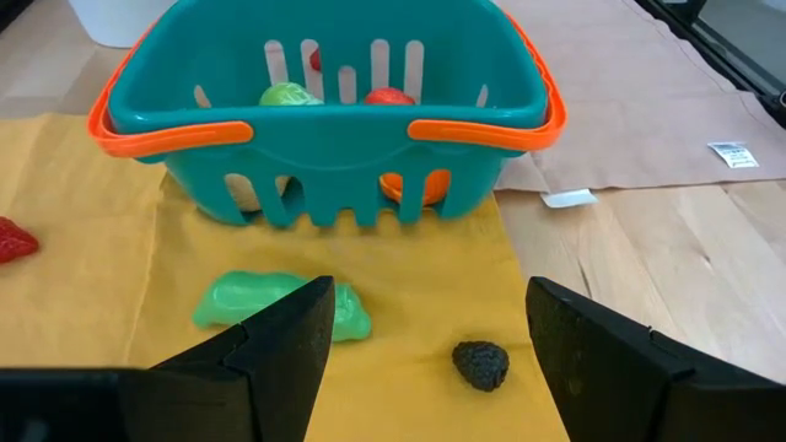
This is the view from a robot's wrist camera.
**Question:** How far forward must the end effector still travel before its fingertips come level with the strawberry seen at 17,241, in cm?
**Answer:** 11.6 centimeters

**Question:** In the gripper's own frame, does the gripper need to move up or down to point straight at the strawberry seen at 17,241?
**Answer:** down

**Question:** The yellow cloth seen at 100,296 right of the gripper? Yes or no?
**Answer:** no

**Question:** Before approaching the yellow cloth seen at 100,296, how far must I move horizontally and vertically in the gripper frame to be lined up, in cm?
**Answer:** left 17.6 centimeters and down 5.7 centimeters

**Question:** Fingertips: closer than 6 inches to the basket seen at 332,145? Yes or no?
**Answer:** yes

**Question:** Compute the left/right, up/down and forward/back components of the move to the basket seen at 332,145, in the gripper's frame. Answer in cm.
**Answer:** left 4.1 centimeters, up 2.7 centimeters and forward 9.3 centimeters

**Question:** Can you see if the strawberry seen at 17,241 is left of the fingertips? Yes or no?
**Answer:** yes

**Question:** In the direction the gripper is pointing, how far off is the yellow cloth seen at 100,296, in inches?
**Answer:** 3.8 inches

